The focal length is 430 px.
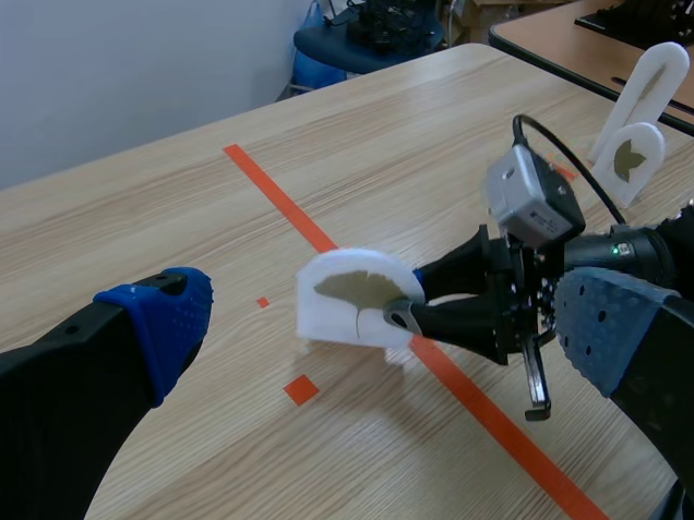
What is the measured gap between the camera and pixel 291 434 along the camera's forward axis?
0.300 meters

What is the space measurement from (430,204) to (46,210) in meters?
0.405

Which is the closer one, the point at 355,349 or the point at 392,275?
the point at 392,275

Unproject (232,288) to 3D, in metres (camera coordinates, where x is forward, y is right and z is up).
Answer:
(0.386, -0.102, -0.026)

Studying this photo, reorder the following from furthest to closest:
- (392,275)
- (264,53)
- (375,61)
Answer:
(264,53) > (375,61) > (392,275)

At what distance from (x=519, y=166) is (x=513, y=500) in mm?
215

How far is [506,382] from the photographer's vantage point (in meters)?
0.332

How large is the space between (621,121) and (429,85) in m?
0.279

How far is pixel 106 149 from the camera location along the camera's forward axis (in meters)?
0.981

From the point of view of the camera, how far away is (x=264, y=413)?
30.9 cm

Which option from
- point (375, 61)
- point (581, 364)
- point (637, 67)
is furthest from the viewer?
point (375, 61)

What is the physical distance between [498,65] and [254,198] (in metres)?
0.500

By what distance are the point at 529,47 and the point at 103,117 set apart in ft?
2.910

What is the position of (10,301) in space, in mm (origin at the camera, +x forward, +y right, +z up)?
(368, -290, -36)

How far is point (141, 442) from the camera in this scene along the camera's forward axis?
0.961 feet

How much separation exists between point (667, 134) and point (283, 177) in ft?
1.756

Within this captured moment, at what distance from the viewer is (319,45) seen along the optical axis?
1.502m

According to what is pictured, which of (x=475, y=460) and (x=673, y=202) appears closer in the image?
(x=475, y=460)

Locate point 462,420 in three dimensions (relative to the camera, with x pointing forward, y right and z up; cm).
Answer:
(31.1, 8.4, -11.8)

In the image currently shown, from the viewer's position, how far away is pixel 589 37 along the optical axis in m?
0.810

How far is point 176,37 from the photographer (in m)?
1.121

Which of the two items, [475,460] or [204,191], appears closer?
[475,460]

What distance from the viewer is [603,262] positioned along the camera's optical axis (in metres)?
0.232
